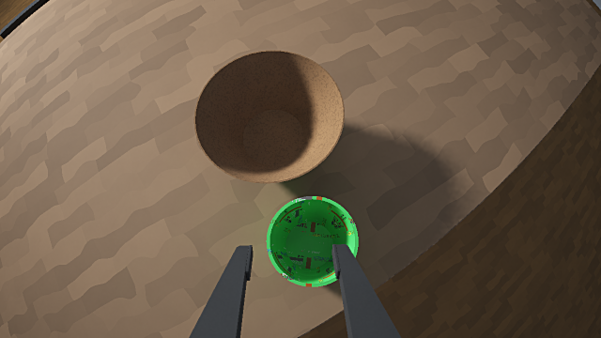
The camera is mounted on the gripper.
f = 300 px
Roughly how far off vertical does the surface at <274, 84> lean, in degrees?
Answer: around 30°
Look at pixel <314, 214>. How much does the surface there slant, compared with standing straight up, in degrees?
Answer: around 11°
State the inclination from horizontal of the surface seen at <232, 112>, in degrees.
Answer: around 60°
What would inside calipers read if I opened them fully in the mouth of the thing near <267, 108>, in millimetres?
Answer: around 169 millimetres
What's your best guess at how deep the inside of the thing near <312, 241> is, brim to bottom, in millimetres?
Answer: around 81 millimetres
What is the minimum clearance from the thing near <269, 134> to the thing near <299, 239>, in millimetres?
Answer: around 22 millimetres
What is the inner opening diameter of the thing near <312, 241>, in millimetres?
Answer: around 82 millimetres
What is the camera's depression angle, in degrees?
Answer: around 73°
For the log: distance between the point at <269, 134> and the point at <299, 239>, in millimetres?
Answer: around 146 millimetres
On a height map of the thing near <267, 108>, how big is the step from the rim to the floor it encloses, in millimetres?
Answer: around 77 millimetres
